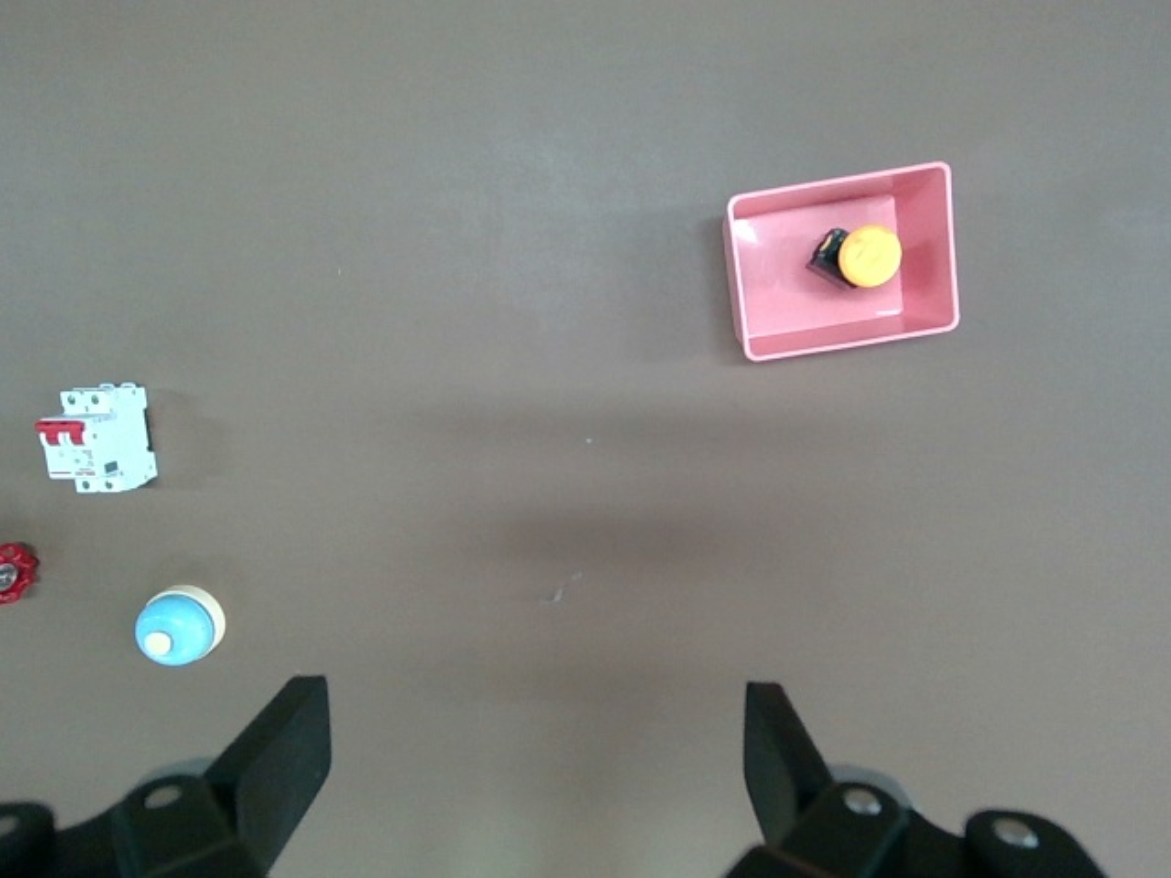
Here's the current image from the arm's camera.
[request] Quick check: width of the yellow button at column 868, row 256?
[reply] 0.040 m
